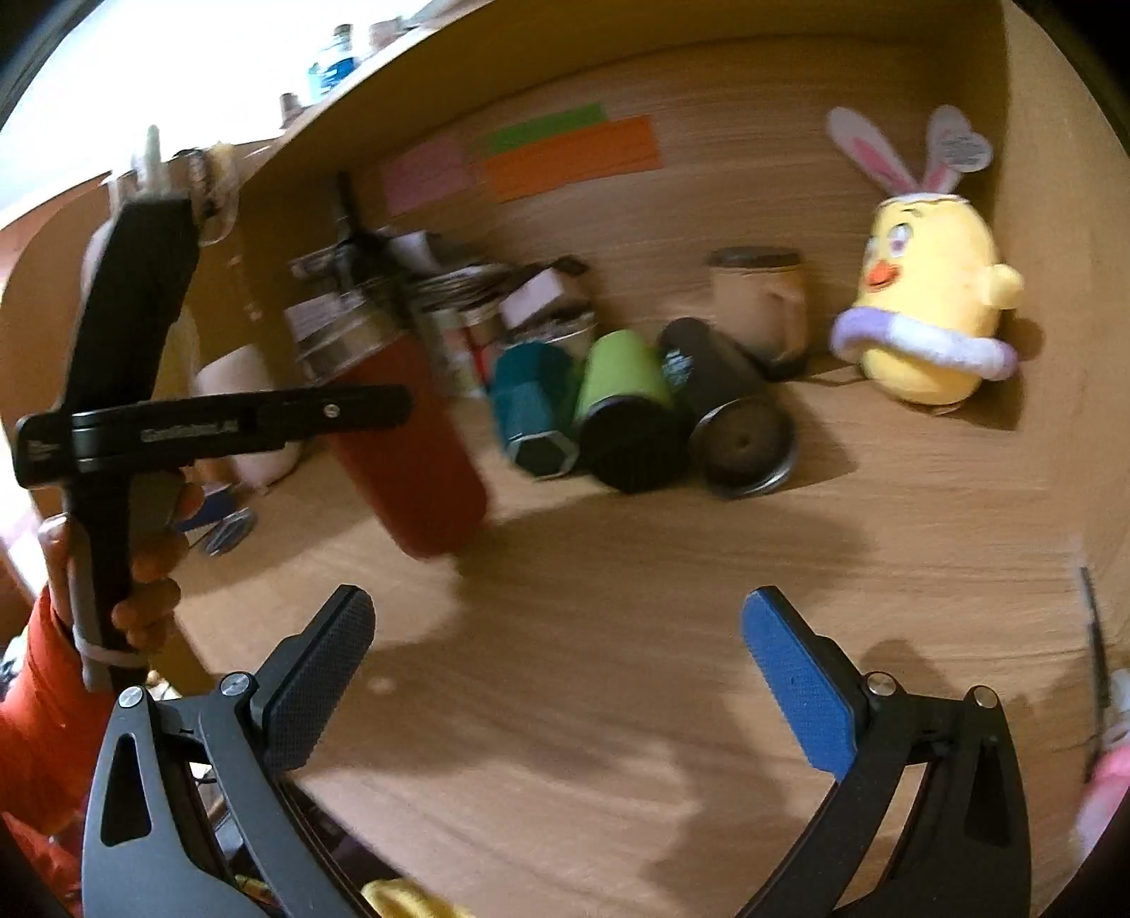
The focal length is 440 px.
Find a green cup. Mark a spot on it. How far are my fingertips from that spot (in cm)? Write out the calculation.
Where the fingertips would meet: at (559, 590), depth ≈ 12.9 cm
Green cup: at (633, 435), depth ≈ 24.9 cm
Forward = object depth − fingertip depth = 24.9 − 12.9 = 12.0 cm
Right of the fingertips ≈ 4.4 cm
Down from the fingertips ≈ -5.6 cm
Total distance = √(forward² + right² + down²) = √(12.0² + 4.4² + (-5.6)²) = 14.0 cm
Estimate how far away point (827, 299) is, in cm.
36.3
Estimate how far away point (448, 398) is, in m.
0.513
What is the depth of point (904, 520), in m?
0.184
